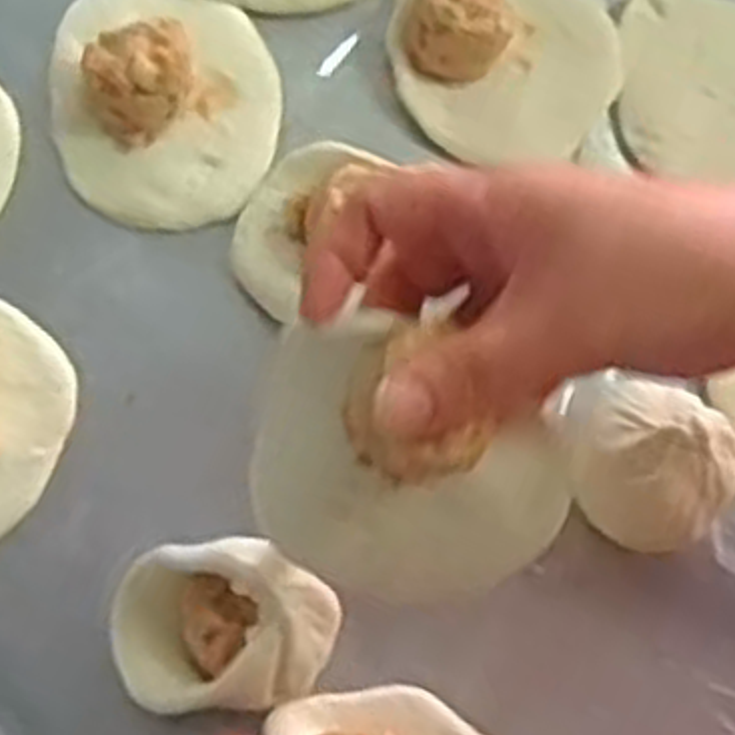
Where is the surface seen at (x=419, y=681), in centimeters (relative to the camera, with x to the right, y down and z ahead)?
(1.7, 10.3, 46.4)

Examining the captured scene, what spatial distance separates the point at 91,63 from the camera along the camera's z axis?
49.6 centimetres

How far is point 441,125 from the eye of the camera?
52.9 cm

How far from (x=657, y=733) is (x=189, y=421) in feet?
0.613

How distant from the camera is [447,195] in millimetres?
379

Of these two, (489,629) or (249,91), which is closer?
(489,629)

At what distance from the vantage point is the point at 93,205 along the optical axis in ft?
1.672

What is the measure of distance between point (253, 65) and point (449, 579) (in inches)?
8.89

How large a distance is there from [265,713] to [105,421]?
0.380 feet

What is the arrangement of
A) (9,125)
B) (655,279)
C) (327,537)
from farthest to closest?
1. (9,125)
2. (327,537)
3. (655,279)

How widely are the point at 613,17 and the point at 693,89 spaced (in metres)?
0.045

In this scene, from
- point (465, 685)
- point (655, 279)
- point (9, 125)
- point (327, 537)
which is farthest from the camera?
point (9, 125)

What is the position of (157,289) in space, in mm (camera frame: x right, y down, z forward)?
(-76, -28, 498)

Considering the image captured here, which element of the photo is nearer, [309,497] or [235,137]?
[309,497]

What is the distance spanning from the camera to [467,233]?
0.378 meters

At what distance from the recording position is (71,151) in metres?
0.511

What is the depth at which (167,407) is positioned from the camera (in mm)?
487

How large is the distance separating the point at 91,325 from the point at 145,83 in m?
0.090

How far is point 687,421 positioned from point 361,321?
122 mm

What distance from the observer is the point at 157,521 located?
1.572 feet

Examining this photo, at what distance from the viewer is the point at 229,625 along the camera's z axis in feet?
1.427

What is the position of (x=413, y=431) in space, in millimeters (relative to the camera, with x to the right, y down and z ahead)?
(12, 17, 364)
